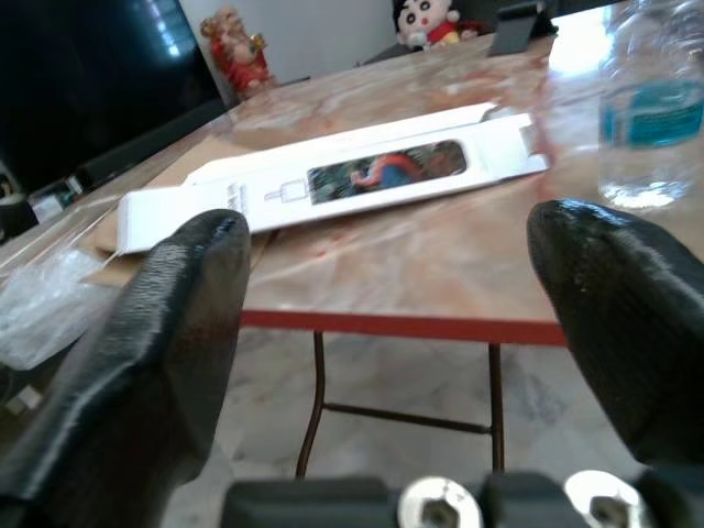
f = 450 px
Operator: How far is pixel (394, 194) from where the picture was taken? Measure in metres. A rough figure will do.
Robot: 0.30 m
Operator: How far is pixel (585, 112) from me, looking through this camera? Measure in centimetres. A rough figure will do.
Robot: 35 cm
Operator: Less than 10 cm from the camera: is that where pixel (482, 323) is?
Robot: nope
